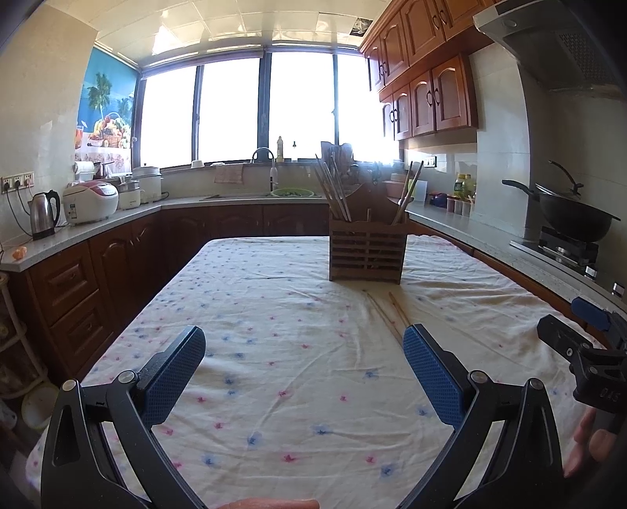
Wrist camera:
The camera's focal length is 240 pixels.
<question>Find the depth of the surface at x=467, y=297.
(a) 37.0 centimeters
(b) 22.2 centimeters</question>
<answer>(a)</answer>
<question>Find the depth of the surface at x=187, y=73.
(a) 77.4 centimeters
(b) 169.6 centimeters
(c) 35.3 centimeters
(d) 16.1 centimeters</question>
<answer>(b)</answer>
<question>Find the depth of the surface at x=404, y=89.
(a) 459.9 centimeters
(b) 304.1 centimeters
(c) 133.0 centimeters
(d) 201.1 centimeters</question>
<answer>(c)</answer>
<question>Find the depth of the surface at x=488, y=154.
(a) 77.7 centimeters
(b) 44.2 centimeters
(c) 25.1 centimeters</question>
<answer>(a)</answer>
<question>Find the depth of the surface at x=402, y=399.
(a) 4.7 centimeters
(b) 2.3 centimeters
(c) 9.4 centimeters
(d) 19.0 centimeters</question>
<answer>(d)</answer>
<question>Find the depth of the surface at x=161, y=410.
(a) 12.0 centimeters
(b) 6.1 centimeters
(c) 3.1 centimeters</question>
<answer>(b)</answer>
